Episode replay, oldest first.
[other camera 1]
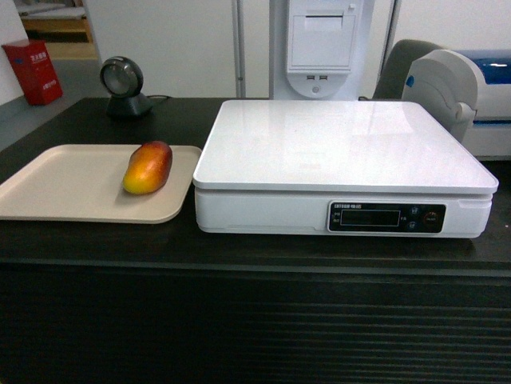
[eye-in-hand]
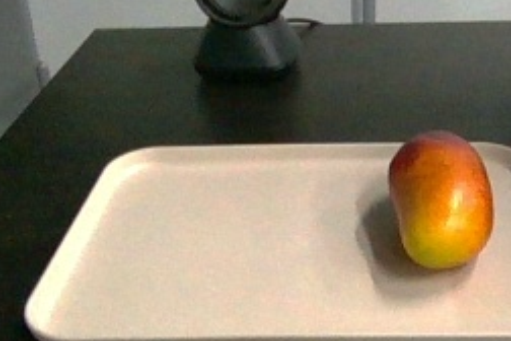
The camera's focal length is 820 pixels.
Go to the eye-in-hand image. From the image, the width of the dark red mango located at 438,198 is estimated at 5.7 centimetres.
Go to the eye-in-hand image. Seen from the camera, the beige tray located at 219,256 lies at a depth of 49.9 centimetres.
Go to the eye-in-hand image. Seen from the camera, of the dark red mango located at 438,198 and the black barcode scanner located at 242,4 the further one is the black barcode scanner.
